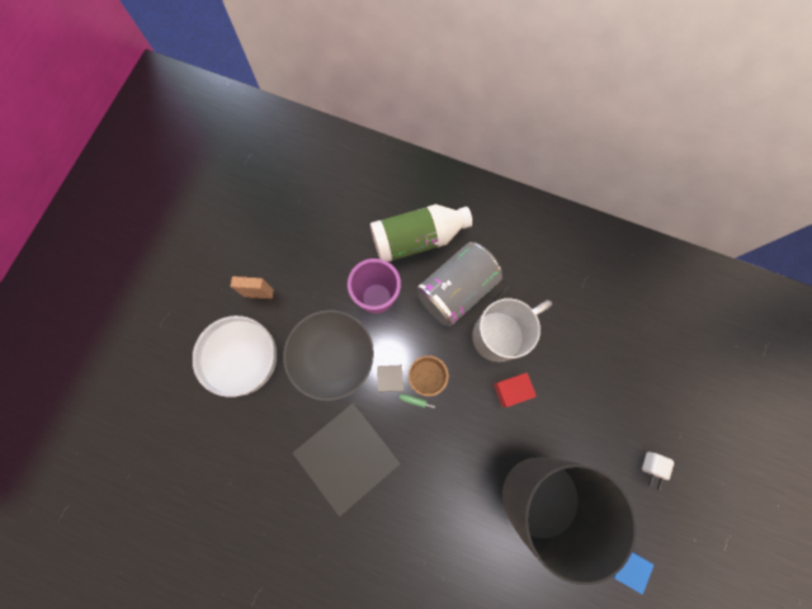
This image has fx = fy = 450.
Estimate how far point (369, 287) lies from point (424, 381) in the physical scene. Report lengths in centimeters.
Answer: 16.4
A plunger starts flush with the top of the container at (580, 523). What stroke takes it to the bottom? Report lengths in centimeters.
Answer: 13.9
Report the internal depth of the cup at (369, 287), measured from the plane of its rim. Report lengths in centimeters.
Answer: 7.9
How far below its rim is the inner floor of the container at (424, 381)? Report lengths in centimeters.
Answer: 2.9
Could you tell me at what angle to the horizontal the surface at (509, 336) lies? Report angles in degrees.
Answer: 0
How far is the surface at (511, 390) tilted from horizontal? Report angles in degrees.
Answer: 0
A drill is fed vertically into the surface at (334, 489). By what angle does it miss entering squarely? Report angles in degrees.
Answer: 0
